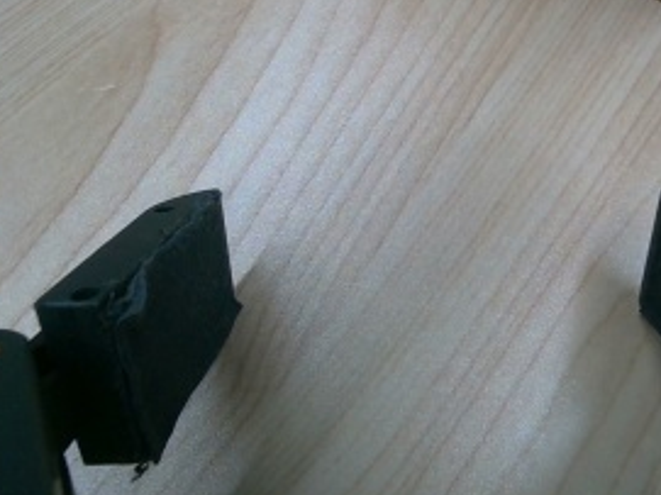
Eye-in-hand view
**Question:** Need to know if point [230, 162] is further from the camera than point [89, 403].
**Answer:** yes

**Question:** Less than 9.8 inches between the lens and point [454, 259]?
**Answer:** yes

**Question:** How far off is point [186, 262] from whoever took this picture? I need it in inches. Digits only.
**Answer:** 3.1

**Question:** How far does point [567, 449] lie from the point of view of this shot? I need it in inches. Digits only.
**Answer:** 3.4

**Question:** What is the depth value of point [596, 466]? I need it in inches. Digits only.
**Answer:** 3.3

